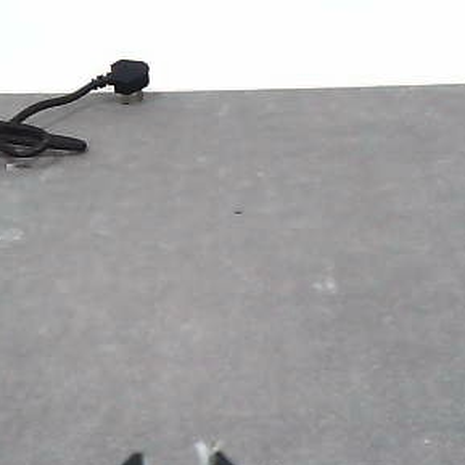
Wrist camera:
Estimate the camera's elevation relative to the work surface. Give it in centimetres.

21 cm

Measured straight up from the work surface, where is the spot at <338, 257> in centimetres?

0 cm

